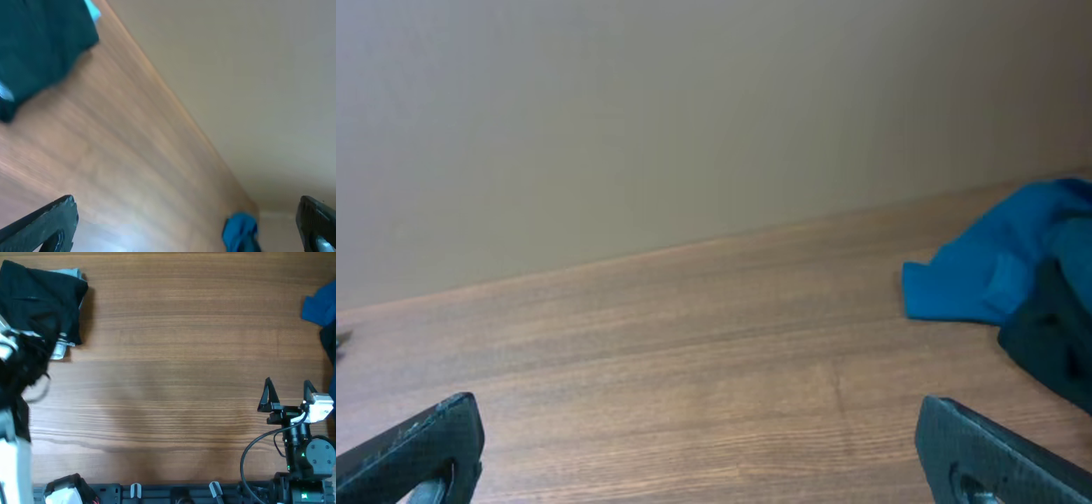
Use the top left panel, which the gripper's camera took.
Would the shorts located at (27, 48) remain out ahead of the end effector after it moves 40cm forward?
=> No
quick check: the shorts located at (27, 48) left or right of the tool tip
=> left
